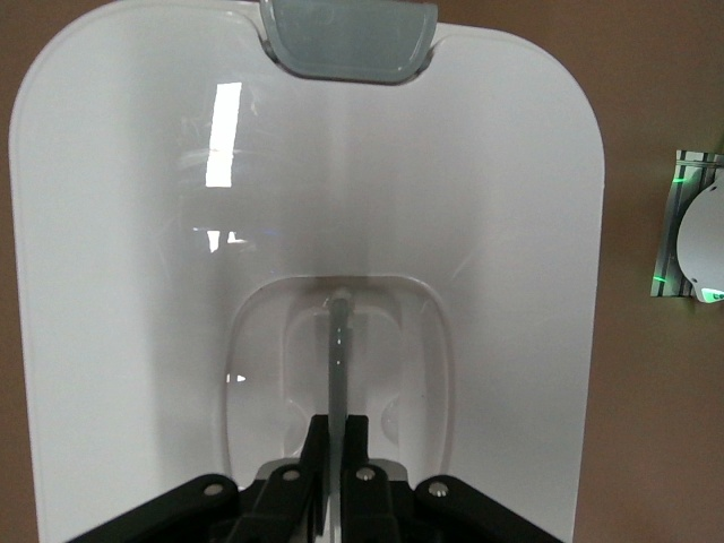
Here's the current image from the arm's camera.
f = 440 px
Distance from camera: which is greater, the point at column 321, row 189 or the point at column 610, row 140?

The point at column 610, row 140.

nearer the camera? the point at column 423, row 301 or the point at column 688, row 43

The point at column 423, row 301.

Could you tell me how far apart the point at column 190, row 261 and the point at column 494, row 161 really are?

Approximately 13.4 centimetres.

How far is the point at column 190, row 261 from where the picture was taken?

Approximately 18.2 centimetres.

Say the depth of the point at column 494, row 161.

Approximately 18.3 centimetres.

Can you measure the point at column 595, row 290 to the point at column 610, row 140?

Approximately 40.4 centimetres.

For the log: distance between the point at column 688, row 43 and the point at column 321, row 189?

Approximately 57.2 centimetres.

